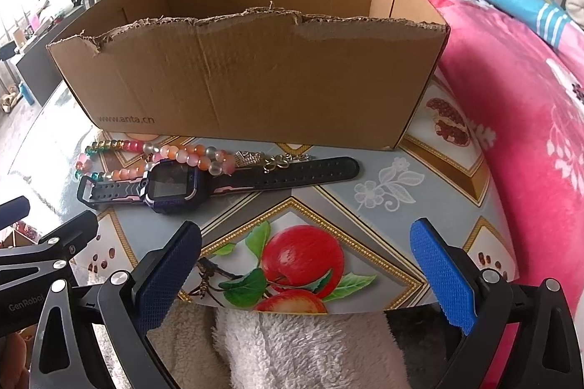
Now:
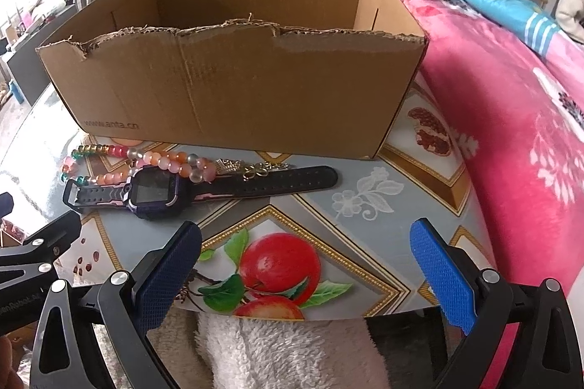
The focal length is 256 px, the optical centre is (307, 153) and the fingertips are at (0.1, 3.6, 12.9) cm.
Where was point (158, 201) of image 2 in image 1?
[176, 195]
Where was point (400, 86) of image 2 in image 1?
[421, 74]
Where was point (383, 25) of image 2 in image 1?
[401, 15]
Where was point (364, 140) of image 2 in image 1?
[385, 130]
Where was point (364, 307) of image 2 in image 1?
[388, 300]
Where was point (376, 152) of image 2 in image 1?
[397, 143]
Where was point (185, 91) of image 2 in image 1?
[203, 83]
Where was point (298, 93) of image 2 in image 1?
[319, 82]
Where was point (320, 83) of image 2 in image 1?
[342, 72]
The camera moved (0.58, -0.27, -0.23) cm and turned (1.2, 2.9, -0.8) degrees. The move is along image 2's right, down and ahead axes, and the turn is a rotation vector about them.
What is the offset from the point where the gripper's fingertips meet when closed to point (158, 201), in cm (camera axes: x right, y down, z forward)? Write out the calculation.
Same point in image 1: (176, 195)
Lens distortion: too large to triangulate
Depth by eye ≈ 15.1 cm
Right of the camera ≈ -10.2 cm
Down from the camera ≈ 3.3 cm
Offset = (right, down, depth) - fingertips = (-10.2, 3.3, 15.1) - (0.1, 3.6, 12.9) = (-10.3, -0.3, 2.2) cm
Between the fingers? no
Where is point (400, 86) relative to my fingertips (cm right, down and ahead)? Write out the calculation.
Same point in image 1: (421, 74)
Lens distortion: too large to triangulate
Depth by eye ≈ 14.1 cm
Right of the camera ≈ 5.5 cm
Down from the camera ≈ -4.0 cm
Offset = (right, down, depth) - fingertips = (5.5, -4.0, 14.1) - (0.1, 3.6, 12.9) = (5.4, -7.6, 1.2) cm
Between the fingers? no
